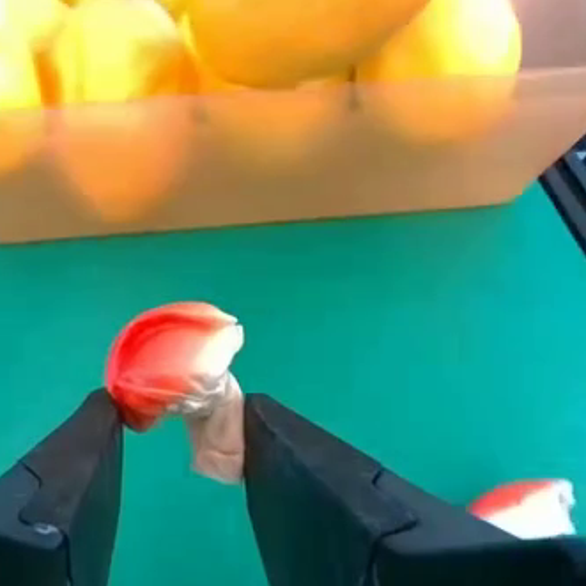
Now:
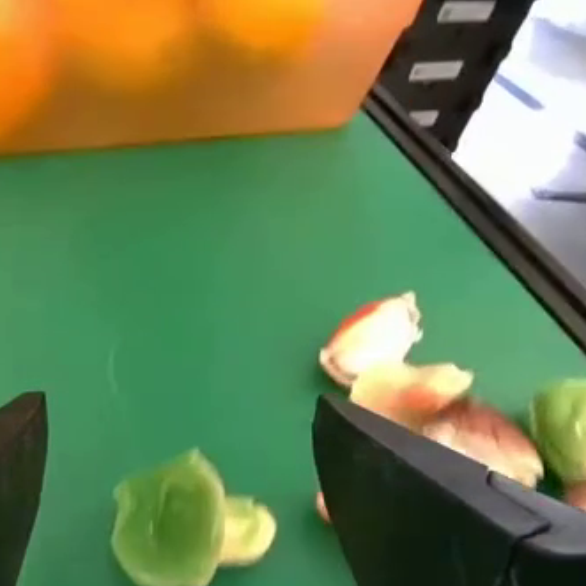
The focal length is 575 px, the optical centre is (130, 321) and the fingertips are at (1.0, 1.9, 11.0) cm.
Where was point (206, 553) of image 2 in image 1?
out of view
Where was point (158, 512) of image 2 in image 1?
out of view
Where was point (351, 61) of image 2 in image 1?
[529, 145]
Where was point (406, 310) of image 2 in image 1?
[557, 498]
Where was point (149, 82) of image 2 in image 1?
[295, 170]
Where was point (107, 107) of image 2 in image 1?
[244, 192]
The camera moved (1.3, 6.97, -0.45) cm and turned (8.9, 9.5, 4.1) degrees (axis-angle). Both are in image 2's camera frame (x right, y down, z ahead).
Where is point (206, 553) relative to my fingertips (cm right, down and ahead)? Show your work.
Match in image 1: out of view, so can't triangulate
Depth by eye: about 12.3 cm
Right of the camera = (x - centre x) * depth / focal length = (206 - 130) * 12.3 / 575 = 1.6 cm
Down from the camera = (y - centre y) * depth / focal length = (553 - 321) * 12.3 / 575 = 5.0 cm
Offset = (right, down, depth) - fingertips = (1.6, 5.0, 12.3) - (1.0, 1.9, 11.0) = (0.6, 3.1, 1.3) cm
Between the fingers? no
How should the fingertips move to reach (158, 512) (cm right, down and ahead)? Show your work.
Match in image 1: out of view, so can't triangulate
Depth by eye: about 12.5 cm
Right of the camera = (x - centre x) * depth / focal length = (158 - 130) * 12.5 / 575 = 0.6 cm
Down from the camera = (y - centre y) * depth / focal length = (512 - 321) * 12.5 / 575 = 4.2 cm
Offset = (right, down, depth) - fingertips = (0.6, 4.2, 12.5) - (1.0, 1.9, 11.0) = (-0.4, 2.3, 1.5) cm
Between the fingers? no
